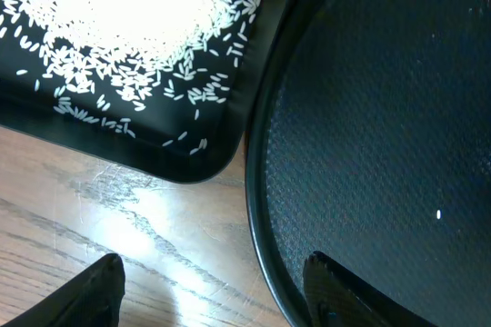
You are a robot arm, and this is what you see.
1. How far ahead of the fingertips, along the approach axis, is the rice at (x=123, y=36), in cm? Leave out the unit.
10.5
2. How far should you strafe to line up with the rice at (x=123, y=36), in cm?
left by 4.9
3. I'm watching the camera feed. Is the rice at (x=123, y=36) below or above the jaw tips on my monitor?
above
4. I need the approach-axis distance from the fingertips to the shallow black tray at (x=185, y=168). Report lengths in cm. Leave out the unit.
8.5
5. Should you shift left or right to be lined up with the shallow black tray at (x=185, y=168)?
left
